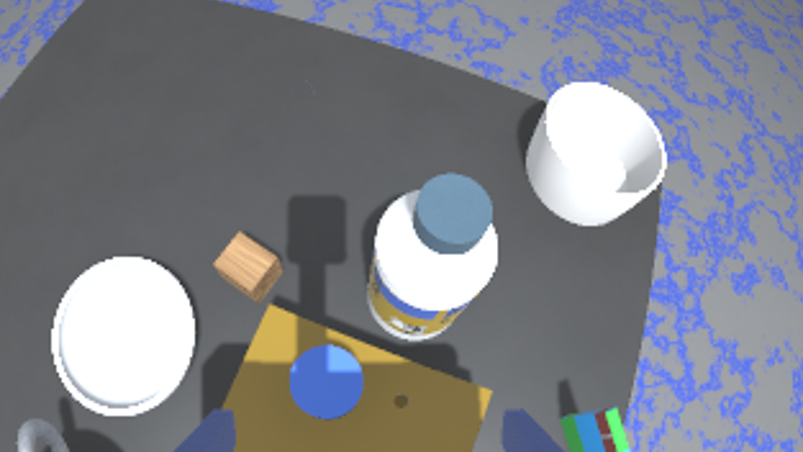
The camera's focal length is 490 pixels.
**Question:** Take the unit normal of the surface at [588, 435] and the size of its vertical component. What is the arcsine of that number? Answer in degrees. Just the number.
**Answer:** 0

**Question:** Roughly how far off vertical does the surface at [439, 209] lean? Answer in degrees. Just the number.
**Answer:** 90

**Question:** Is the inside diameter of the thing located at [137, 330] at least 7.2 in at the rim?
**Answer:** no

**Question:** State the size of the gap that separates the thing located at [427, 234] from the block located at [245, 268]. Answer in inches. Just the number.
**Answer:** 2.1

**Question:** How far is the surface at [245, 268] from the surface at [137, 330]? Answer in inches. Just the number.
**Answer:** 3.3

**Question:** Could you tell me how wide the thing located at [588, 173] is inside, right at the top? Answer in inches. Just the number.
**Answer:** 3.4

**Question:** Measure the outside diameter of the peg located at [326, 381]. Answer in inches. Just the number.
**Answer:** 1.3

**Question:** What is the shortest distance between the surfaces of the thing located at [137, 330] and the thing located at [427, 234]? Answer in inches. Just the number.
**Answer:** 4.1

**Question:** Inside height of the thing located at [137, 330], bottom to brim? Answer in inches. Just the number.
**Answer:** 0.4

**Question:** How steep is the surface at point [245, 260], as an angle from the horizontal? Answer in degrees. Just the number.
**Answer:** 0

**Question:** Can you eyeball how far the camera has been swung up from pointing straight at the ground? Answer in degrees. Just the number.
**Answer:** 25

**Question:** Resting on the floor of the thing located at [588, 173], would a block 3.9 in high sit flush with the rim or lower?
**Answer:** no

